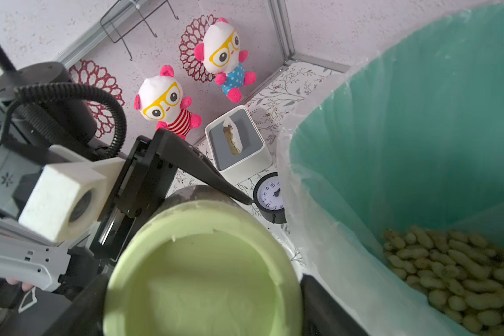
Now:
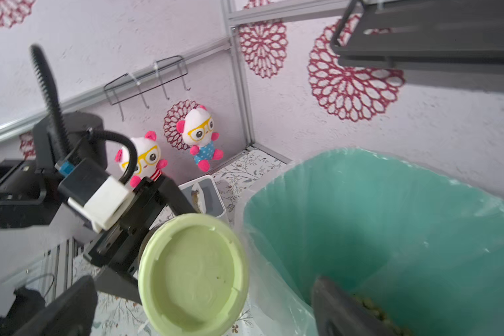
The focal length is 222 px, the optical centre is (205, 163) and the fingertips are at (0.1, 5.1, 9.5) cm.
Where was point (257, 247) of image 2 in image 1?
[315, 199]
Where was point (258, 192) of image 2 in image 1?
[310, 116]
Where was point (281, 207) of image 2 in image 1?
[345, 133]
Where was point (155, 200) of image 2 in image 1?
[157, 166]
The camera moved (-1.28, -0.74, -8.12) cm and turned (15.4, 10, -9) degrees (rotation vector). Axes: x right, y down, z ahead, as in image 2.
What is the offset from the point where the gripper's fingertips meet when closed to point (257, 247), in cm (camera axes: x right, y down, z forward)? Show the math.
Match in image 1: (315, 199)
Lens distortion: small, but non-square pixels can throw off triangulation
Depth by eye ≈ 22.9 cm
Right of the camera ≈ 5.4 cm
Down from the camera ≈ 8.1 cm
Offset = (right, down, depth) - fingertips = (5.4, 8.1, 22.9) - (0.1, 5.1, 9.5) = (5.3, 3.0, 13.4) cm
Between the fingers? no
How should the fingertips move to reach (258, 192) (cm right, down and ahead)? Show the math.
Match in image 1: (310, 116)
Lens distortion: small
With the camera's turn undone = (310, 116) rotated by (-15.4, -10, 9) degrees = (266, 190)
Disparity in x = 266 - 258 = 8 px, too small to triangulate
Depth by eye ≈ 29.3 cm
Right of the camera ≈ 7.1 cm
Down from the camera ≈ 3.6 cm
Offset = (right, down, depth) - fingertips = (7.1, 3.6, 29.3) - (0.1, 5.1, 9.5) = (7.0, -1.5, 19.8) cm
Between the fingers? no
